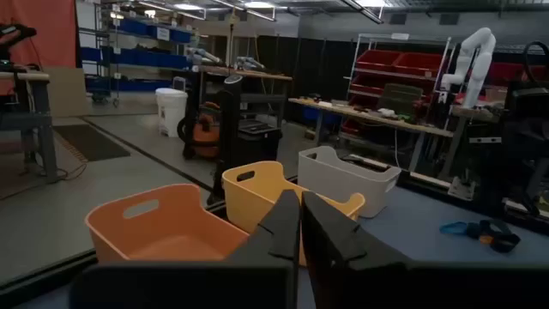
How far would my fingertips travel in a straight line to get to the yellow bin at pixel column 254, row 181?
(A) 150 mm
(B) 668 mm
(C) 406 mm
(D) 246 mm
-> C
To point the jaws dead-on at the orange basket at pixel column 153, row 226, how much should they move horizontally and vertically in the end effector's frame?
(A) 172 mm to the right, 153 mm up
(B) 172 mm to the right, 153 mm down
(C) 172 mm to the left, 153 mm up
(D) 172 mm to the left, 153 mm down
-> D
Along the approach direction, how far must the gripper still advance to reach the orange basket at pixel column 153, row 226?
(A) 212 mm
(B) 127 mm
-> A
